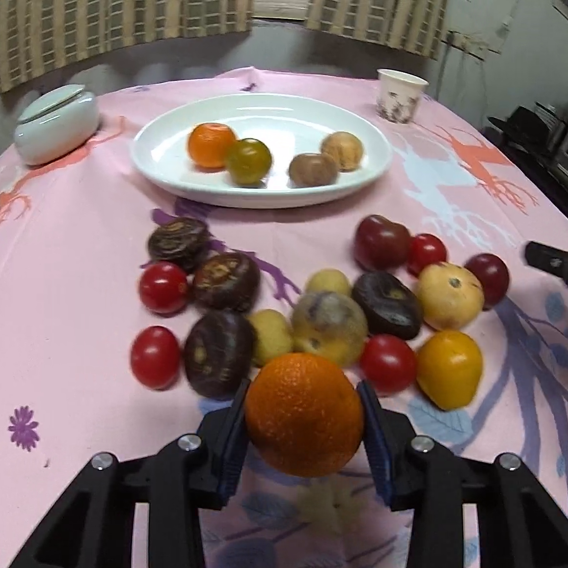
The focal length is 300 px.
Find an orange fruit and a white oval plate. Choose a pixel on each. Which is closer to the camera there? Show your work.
Orange fruit: at (303, 408), depth ~ 8.6 cm
White oval plate: at (292, 124), depth ~ 31.8 cm
Comparison: 8.6 < 31.8
Closer: orange fruit
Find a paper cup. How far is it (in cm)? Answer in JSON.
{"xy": [401, 89], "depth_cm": 31.6}
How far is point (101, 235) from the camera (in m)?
0.19
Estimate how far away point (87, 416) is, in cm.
12.2
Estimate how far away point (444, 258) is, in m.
0.19
